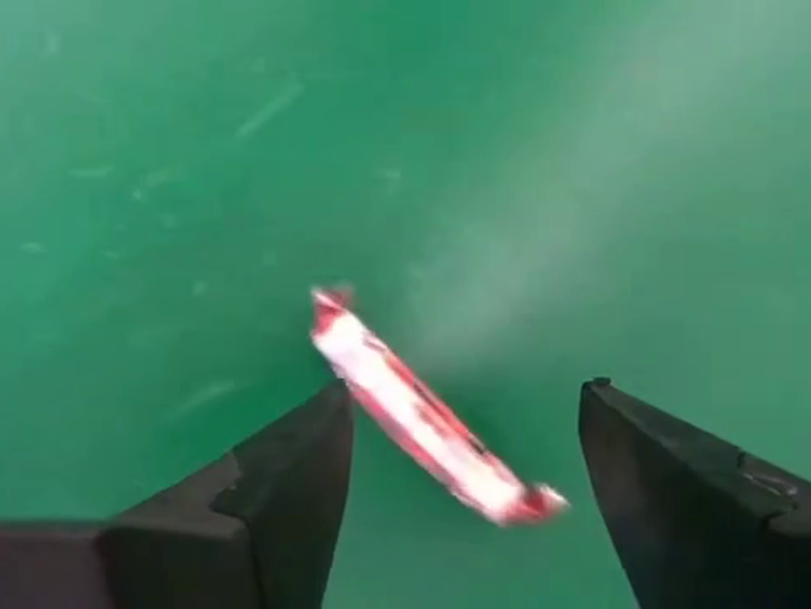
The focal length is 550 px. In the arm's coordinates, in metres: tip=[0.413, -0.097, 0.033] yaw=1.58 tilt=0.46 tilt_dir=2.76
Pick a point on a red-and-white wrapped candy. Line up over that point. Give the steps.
Red-and-white wrapped candy: pixel (423, 411)
Spot straight below the gripper: (441, 394)
Gap right in the image ~ -0.005 m
Gap up in the image ~ -0.004 m
Image right, in the arm's axes = (cos(yaw), sin(yaw)) = (cos(1.58), sin(1.58)) = (-0.009, 1.000)
Image up, in the arm's axes = (-sin(yaw), cos(yaw)) = (-1.000, -0.009)
Move = gap right * image right + gap up * image up = -0.005 * (-0.009, 1.000) + (-0.004) * (-1.000, -0.009) = (0.004, -0.005) m
Goal = tip + move = (0.413, -0.097) + (0.004, -0.005) = (0.417, -0.102) m
Distance to move = sqrt(0.004**2 + (-0.005)**2) = 0.006 m
Lined up before moving (within 0.02 m)? 0.006 < 0.02, so yes
